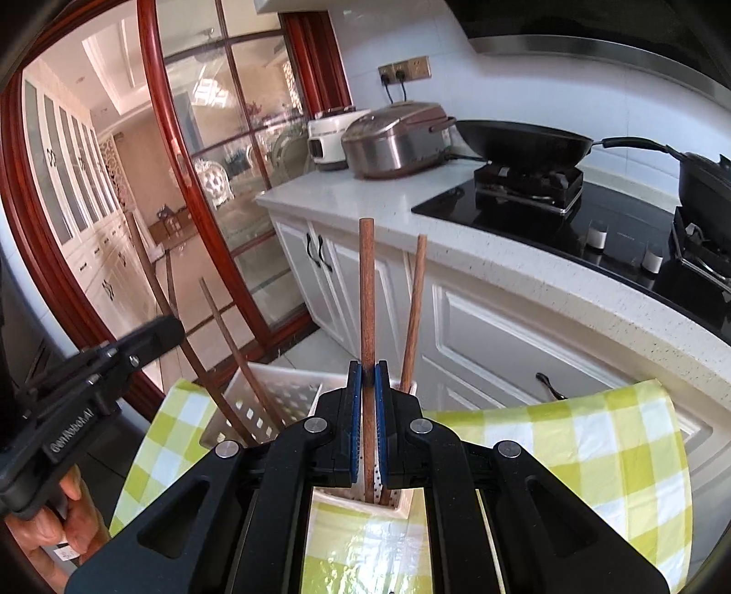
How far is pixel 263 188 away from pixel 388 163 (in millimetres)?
736

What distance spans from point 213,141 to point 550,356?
53.26 inches

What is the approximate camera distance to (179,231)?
14.679ft

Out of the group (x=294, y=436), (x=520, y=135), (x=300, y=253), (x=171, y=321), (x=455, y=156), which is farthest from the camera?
(x=300, y=253)

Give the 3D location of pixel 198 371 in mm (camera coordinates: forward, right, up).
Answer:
(153, -107, -44)

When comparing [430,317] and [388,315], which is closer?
[430,317]

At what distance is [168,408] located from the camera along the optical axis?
1.249 ft

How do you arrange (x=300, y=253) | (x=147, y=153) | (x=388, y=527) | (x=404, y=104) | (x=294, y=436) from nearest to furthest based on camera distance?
1. (x=294, y=436)
2. (x=388, y=527)
3. (x=404, y=104)
4. (x=300, y=253)
5. (x=147, y=153)

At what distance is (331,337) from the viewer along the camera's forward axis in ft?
4.809

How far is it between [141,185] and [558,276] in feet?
19.346

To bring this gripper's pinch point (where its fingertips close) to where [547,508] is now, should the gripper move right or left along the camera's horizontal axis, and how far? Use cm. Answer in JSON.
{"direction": "right", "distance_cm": 4.3}

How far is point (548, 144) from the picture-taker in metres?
0.347

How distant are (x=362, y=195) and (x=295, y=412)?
59.3 cm

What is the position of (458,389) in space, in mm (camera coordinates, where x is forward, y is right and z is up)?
(666, 232, -221)

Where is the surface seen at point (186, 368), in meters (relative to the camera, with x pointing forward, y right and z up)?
(1.531, -1.182, -0.432)

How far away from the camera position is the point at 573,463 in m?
0.207

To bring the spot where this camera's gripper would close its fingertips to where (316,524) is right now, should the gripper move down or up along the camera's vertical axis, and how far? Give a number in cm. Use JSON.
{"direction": "down", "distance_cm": 19.8}

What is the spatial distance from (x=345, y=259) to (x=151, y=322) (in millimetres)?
660

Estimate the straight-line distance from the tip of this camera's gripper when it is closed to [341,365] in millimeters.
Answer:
1208

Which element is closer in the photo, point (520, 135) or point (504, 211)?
point (520, 135)

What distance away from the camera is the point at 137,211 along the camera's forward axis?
348.3 centimetres

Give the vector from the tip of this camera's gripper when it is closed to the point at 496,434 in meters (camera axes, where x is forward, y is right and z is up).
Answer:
(0.137, 0.143, -0.111)

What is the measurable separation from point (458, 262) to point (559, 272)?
0.155 meters

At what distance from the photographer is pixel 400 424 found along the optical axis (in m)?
0.083

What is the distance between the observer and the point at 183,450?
0.314 metres

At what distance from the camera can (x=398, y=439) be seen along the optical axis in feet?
0.253

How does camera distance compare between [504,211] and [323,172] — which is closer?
[504,211]
